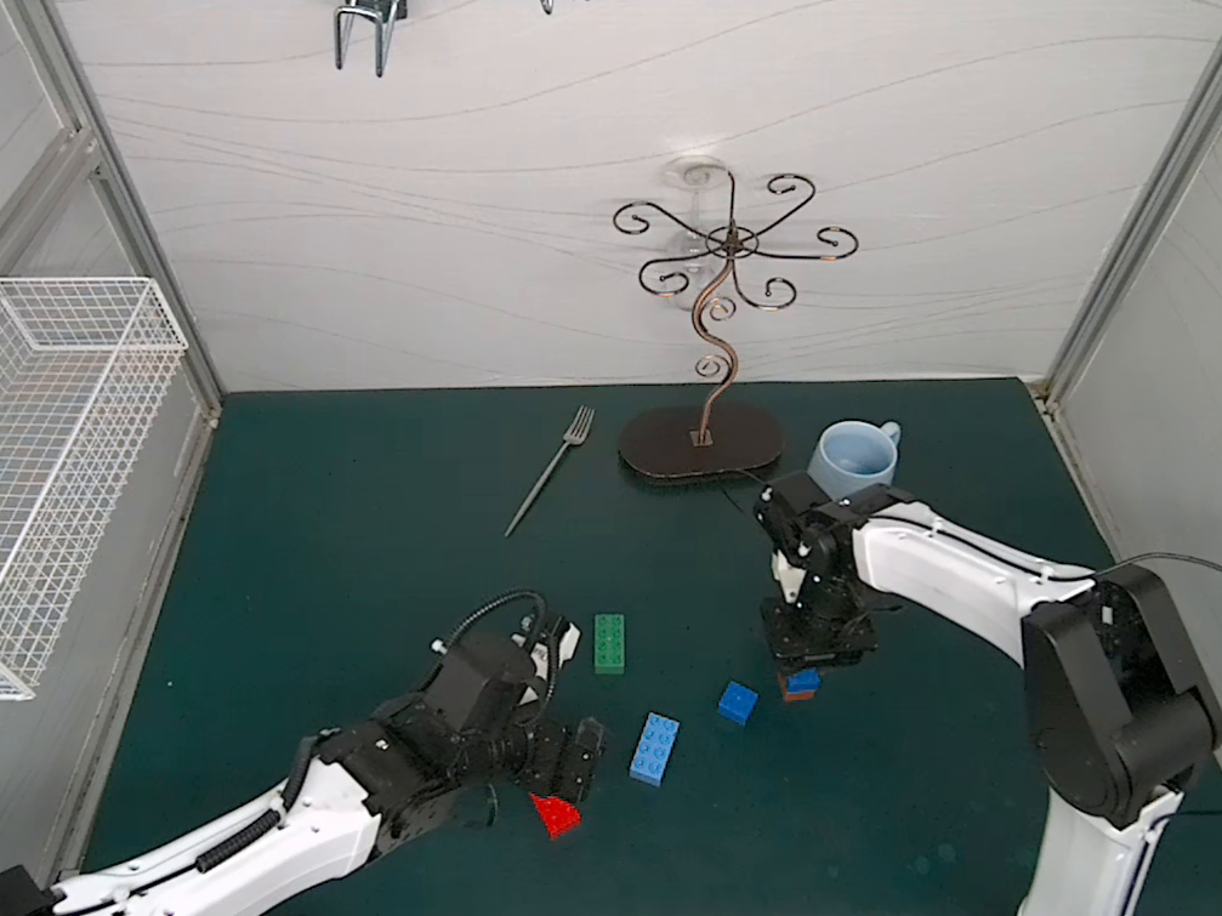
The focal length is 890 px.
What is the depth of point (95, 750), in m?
0.956
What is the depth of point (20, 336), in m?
0.813
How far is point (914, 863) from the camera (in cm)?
84.0
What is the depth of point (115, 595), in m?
1.029
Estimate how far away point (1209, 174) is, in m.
0.983
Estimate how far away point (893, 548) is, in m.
0.662
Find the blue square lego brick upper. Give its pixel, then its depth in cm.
(738, 701), 92.7 cm
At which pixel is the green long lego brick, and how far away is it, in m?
(608, 629), 0.982 m
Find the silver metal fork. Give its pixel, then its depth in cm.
(580, 426), 119.3 cm
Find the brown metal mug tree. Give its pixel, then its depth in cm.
(682, 443), 116.8 cm
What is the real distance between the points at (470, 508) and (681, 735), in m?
0.378
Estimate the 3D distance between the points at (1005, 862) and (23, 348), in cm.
103.5
